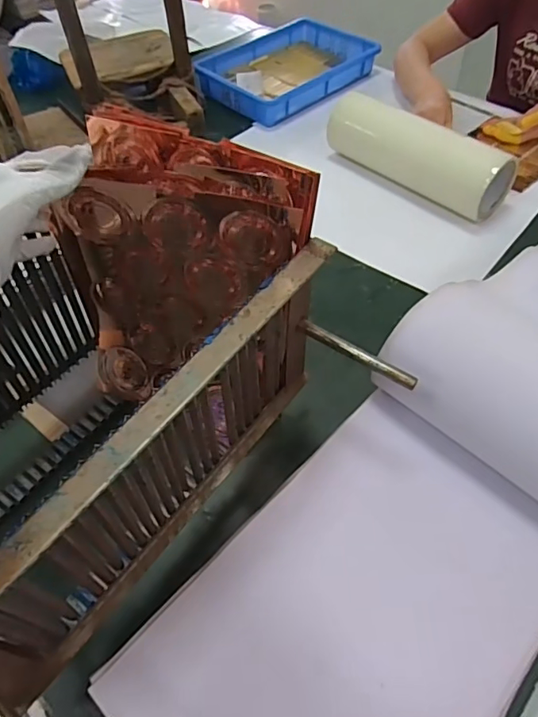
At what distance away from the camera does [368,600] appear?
1.473 feet

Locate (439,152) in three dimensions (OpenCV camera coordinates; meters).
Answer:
(0.266, -0.321, 0.785)

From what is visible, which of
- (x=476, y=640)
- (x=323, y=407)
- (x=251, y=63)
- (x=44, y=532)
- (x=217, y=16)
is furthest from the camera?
(x=217, y=16)

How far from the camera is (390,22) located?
204.2 cm

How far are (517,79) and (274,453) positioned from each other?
96.0cm

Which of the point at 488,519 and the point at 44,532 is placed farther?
the point at 488,519

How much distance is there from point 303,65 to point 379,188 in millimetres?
498

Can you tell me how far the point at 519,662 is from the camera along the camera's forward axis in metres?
0.407

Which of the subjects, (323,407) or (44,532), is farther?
(323,407)

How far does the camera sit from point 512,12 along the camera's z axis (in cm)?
99.0

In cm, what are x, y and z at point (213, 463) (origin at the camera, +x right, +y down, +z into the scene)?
(-5.6, 10.4, 49.9)

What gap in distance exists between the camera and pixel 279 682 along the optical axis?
0.423m

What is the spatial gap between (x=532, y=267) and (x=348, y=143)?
1.435 ft

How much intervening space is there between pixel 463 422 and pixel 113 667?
377 millimetres

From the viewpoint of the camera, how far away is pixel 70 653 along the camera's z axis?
1.332 feet

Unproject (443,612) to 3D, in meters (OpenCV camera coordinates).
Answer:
(0.151, 0.221, 0.436)

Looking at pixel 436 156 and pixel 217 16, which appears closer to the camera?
pixel 436 156

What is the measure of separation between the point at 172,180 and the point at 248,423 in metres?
0.250

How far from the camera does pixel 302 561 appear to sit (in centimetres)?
46.6

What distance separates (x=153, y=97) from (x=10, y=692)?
1030mm

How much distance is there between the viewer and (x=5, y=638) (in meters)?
0.336

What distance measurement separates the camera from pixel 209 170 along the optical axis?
406mm

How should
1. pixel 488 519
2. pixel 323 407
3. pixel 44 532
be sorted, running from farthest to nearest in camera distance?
pixel 323 407, pixel 488 519, pixel 44 532
